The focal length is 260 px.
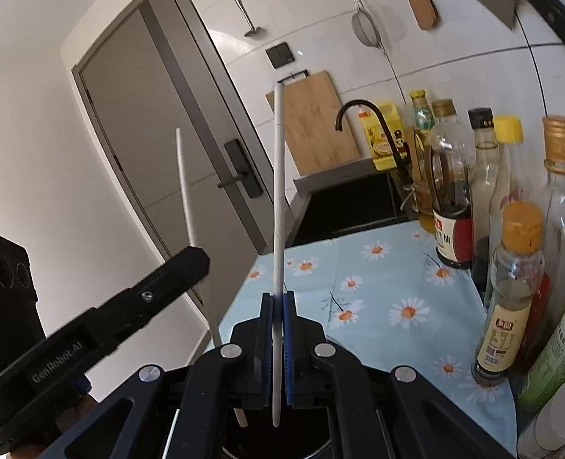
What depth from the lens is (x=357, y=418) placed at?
0.160ft

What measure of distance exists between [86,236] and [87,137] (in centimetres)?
62.3

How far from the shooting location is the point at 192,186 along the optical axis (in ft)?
4.12

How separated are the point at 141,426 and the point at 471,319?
37.1 cm

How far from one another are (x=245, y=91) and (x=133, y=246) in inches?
44.16

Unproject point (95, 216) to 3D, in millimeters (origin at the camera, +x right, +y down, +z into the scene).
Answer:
(-1065, -85, 1207)

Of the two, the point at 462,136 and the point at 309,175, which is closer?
the point at 462,136

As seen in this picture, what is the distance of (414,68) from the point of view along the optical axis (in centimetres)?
51.5

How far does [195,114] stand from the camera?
3.483 ft

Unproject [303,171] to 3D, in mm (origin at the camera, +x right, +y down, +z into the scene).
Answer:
(87, -236, 1037)

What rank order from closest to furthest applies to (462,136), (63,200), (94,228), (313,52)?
(462,136) → (313,52) → (63,200) → (94,228)

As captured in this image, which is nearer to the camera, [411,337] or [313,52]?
[411,337]

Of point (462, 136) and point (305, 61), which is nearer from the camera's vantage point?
point (462, 136)

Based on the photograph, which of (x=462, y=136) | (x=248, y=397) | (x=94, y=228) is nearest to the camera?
(x=248, y=397)

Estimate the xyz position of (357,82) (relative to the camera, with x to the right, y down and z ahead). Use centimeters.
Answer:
(28.1, -54.6, 82.6)

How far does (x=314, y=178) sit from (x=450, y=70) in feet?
2.38

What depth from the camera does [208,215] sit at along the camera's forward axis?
4.344ft

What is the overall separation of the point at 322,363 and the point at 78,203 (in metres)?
1.56

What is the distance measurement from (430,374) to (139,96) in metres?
1.49

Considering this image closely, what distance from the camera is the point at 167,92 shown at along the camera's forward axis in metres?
1.03

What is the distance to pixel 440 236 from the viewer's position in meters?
0.37

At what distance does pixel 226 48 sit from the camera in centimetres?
86.2

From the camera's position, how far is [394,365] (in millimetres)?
272
